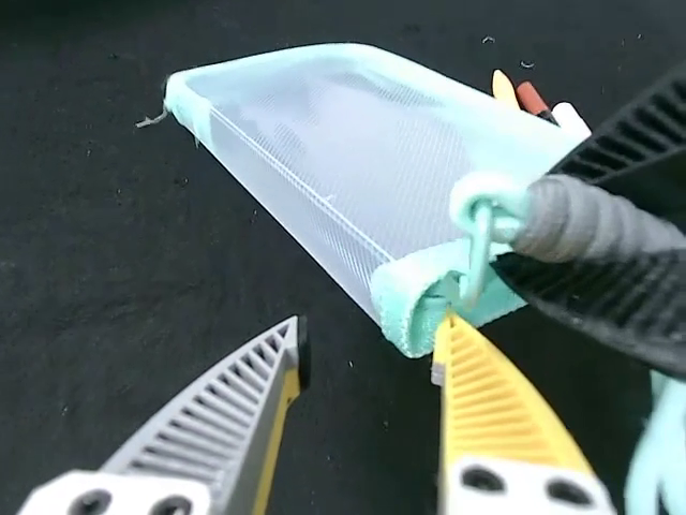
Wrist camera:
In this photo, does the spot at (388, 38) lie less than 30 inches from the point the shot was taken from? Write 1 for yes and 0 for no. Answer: 1
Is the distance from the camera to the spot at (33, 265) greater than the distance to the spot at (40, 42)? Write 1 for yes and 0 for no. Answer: 0
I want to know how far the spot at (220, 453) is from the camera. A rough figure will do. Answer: About 3 inches
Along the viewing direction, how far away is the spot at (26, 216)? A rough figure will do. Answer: About 10 inches
